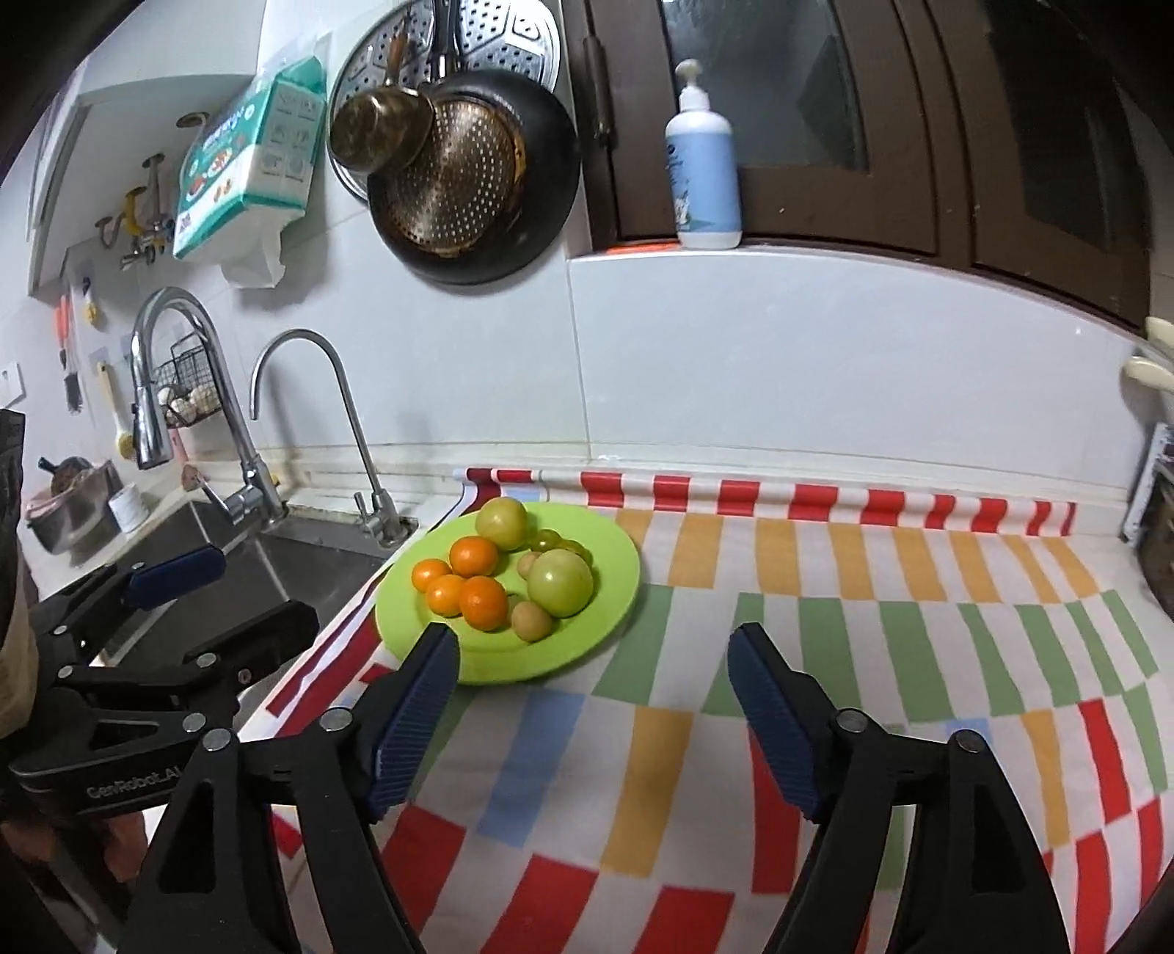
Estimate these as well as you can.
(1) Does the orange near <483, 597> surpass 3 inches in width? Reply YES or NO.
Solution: NO
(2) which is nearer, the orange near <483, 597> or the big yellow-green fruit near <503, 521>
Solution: The orange
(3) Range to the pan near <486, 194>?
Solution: 12 inches
